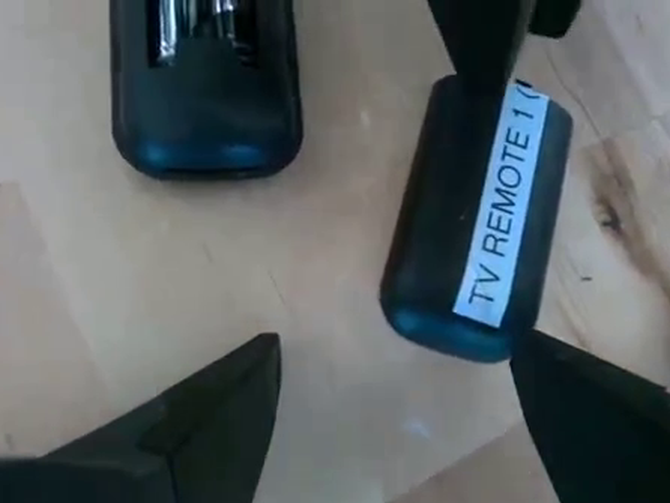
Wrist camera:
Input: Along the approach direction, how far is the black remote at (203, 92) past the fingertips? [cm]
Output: About 1.6 centimeters
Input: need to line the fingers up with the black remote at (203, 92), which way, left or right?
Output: Left
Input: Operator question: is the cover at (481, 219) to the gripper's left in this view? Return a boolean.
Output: False
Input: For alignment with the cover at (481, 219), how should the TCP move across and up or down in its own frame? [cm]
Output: Right: 1.8 centimeters; up: 2.6 centimeters
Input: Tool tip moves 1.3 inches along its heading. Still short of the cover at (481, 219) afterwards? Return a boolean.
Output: False
